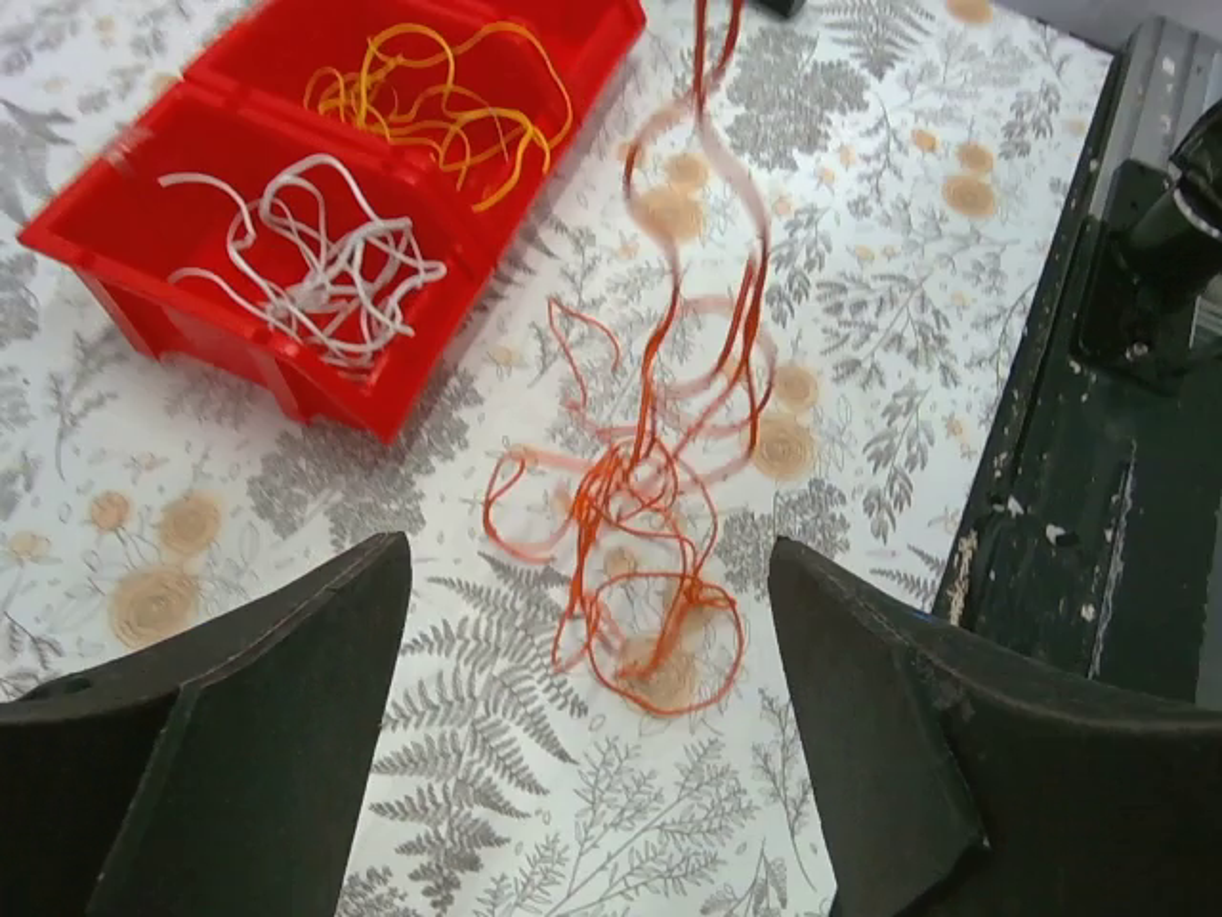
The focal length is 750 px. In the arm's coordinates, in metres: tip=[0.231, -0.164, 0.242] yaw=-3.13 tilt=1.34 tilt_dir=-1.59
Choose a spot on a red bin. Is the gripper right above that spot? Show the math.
Red bin: pixel (115, 232)
Spot straight below the gripper: (541, 716)
Error right in the picture ≈ -0.220 m
Error up in the picture ≈ 0.215 m
Picture right, in the arm's axes = (cos(yaw), sin(yaw)) = (cos(-3.13), sin(-3.13)) = (-1.000, -0.012)
Picture up, in the arm's axes = (-sin(yaw), cos(yaw)) = (0.012, -1.000)
Move = error right * picture right + error up * picture up = -0.220 * (-1.000, -0.012) + 0.215 * (0.012, -1.000) = (0.223, -0.212) m
Goal = tip + move = (0.231, -0.164) + (0.223, -0.212) = (0.454, -0.376) m
Length of the move = sqrt(0.223^2 + (-0.212)^2) = 0.308 m
Lined up (within 0.02 m)? 0.308 >= 0.02, so no
